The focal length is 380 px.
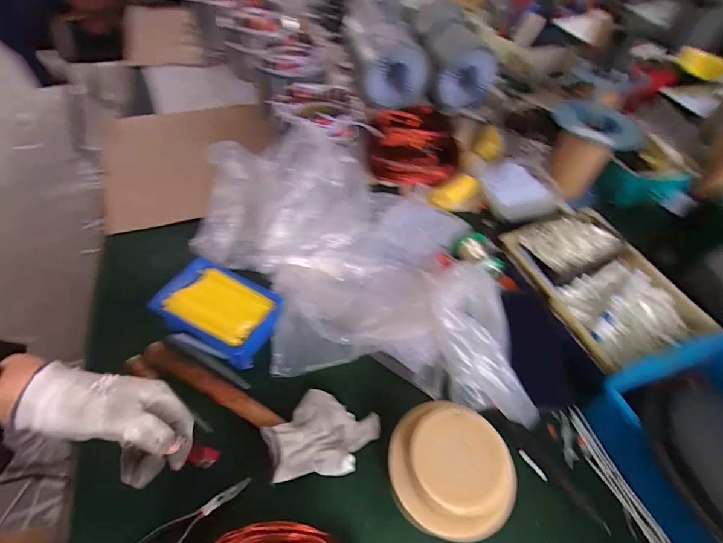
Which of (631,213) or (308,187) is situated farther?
(631,213)

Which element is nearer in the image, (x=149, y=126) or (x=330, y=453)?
(x=330, y=453)

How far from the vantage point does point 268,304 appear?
1.708 ft

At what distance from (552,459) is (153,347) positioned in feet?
1.69

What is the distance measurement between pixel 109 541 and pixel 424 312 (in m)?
0.44

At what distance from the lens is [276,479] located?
0.40 m

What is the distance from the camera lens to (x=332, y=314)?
1.723 feet

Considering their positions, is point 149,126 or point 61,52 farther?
point 61,52

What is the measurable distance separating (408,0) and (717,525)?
4.091 feet

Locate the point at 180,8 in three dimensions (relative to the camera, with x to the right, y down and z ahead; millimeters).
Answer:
(-527, -765, 1115)

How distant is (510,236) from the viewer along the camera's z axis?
61.6 centimetres

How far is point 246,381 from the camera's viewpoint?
50.6 cm

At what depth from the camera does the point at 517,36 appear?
114.2 centimetres

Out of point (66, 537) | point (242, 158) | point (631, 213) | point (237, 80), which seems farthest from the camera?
point (237, 80)

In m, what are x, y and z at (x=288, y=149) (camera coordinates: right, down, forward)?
(-0.111, -0.186, 0.582)

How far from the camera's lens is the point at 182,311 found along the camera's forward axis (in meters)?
0.50

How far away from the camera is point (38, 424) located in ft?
0.98

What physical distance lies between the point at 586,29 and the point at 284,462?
71.76 inches

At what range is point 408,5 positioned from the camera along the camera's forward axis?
1087 millimetres

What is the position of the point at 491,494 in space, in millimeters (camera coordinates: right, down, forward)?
(108, 185, 318)

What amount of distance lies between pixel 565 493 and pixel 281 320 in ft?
1.32

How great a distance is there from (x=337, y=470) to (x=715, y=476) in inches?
15.42

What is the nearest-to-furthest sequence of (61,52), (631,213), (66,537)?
1. (66,537)
2. (631,213)
3. (61,52)
